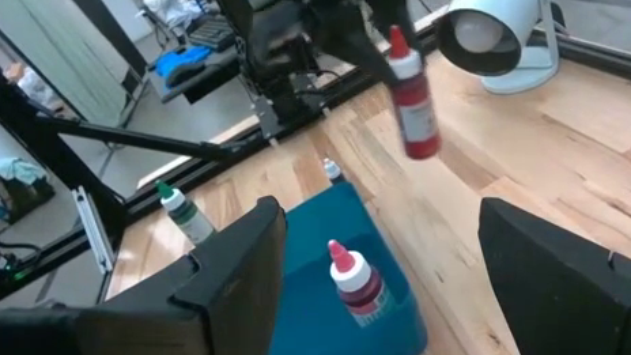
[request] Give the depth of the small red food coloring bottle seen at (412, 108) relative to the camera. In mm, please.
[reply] 368 millimetres.
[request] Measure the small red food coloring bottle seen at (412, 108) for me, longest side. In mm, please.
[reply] 119 millimetres.
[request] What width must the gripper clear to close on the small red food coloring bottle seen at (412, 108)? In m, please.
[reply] 0.033 metres.
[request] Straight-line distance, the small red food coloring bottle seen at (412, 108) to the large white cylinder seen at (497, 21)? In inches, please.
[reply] 8.1 inches.
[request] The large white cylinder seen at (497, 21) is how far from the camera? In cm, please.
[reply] 49.9 centimetres.
